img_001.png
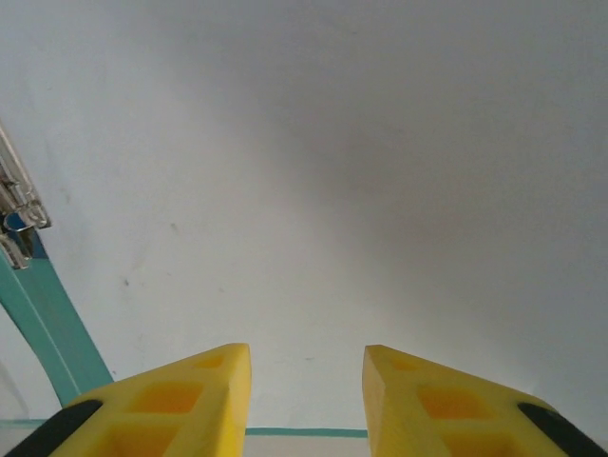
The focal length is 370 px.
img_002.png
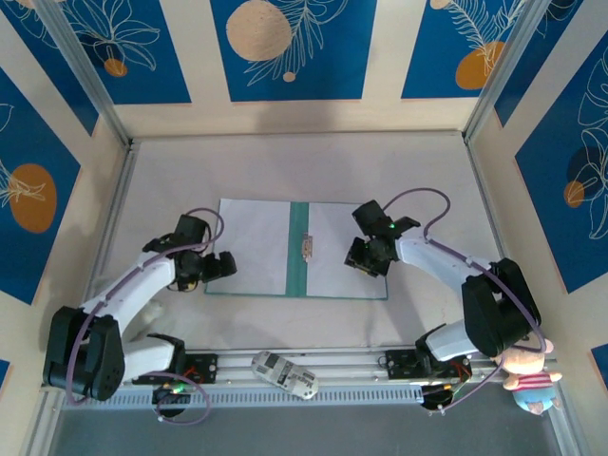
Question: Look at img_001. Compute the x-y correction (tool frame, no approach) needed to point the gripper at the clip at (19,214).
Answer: left: 5.0 inches and up: 0.2 inches

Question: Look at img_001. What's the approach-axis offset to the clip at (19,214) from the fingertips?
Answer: around 3.1 inches

